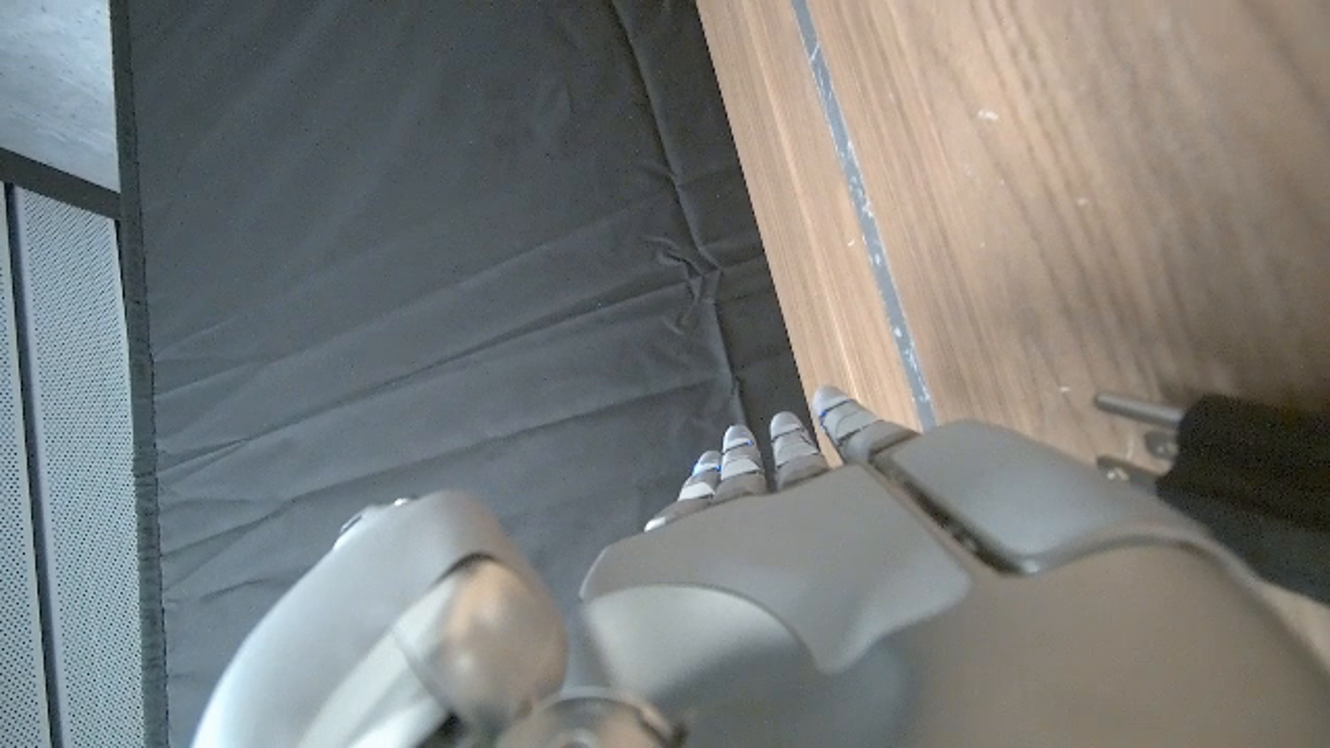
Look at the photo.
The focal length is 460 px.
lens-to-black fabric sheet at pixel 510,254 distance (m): 0.559
